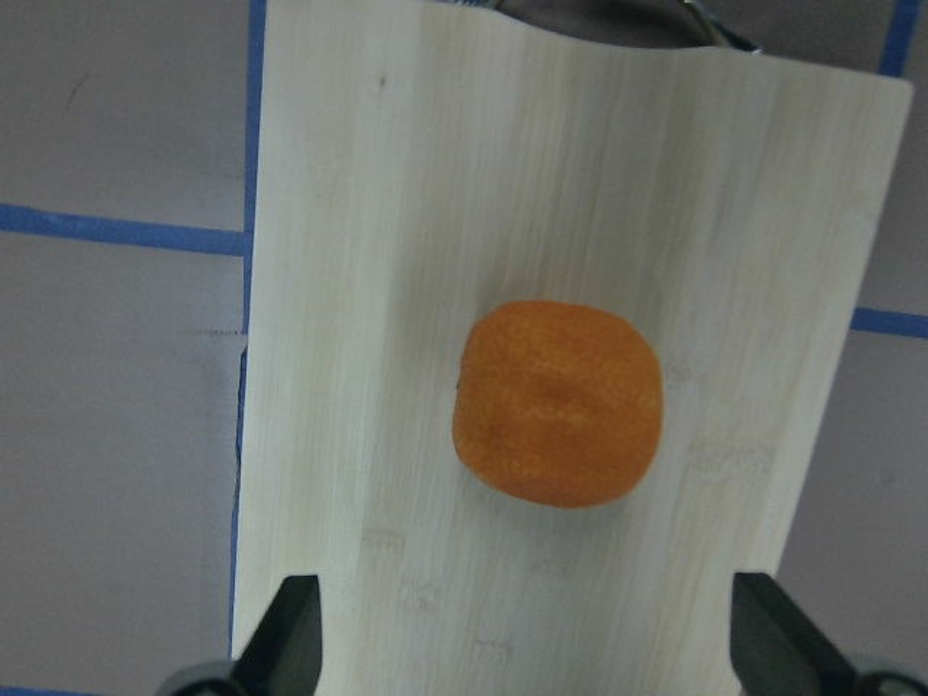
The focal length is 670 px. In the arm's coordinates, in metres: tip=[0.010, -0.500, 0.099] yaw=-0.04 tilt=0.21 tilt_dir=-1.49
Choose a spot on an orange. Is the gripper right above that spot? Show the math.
Orange: pixel (558, 406)
Going straight down, the gripper lands at: (506, 506)
Error right in the image ~ 0.014 m
Error up in the image ~ 0.034 m
Image right, in the arm's axes = (cos(yaw), sin(yaw)) = (cos(-0.04), sin(-0.04)) = (0.999, -0.040)
Image up, in the arm's axes = (-sin(yaw), cos(yaw)) = (0.040, 0.999)
Move = error right * image right + error up * image up = 0.014 * (0.999, -0.040) + 0.034 * (0.040, 0.999) = (0.015, 0.033) m
Goal = tip + move = (0.010, -0.500) + (0.015, 0.033) = (0.025, -0.467) m
Length of the move = sqrt(0.015**2 + 0.033**2) = 0.036 m
Lined up (within 0.02 m)? 0.036 >= 0.02, so no
